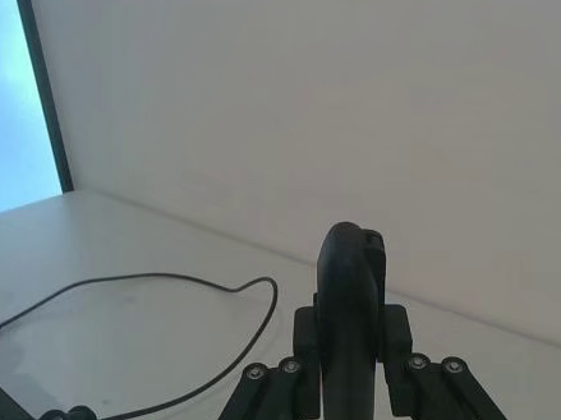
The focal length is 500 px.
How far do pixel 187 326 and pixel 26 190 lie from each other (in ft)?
2.225

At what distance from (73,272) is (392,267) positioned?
1.407 feet

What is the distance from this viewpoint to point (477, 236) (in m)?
0.552

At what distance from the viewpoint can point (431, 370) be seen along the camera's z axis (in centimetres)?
14.1

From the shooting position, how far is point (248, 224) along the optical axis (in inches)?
30.96

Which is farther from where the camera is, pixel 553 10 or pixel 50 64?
pixel 50 64

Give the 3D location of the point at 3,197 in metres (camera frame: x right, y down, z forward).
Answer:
(-0.559, -0.025, 1.073)

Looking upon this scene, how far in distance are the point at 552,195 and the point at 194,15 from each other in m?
0.509

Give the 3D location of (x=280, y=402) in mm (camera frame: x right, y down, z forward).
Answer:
(0, 54, 138)

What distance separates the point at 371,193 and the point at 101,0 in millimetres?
526

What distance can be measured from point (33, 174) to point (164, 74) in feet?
1.549

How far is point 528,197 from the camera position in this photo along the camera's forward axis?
499 millimetres

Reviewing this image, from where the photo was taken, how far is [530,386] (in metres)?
0.474

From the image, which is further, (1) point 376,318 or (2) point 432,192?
(2) point 432,192

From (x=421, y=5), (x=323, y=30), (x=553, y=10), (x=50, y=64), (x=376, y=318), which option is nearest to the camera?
(x=376, y=318)

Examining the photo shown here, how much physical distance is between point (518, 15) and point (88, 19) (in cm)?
67.1

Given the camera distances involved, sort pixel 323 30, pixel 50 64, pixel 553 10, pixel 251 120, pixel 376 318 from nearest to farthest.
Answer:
pixel 376 318 < pixel 553 10 < pixel 323 30 < pixel 251 120 < pixel 50 64

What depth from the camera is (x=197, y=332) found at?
576mm

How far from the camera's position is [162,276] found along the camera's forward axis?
2.239 ft

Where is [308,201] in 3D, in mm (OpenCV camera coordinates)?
(39, -12, 690)

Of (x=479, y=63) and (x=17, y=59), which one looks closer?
(x=479, y=63)

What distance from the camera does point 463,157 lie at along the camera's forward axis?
528 mm

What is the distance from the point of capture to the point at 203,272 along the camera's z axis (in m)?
0.689
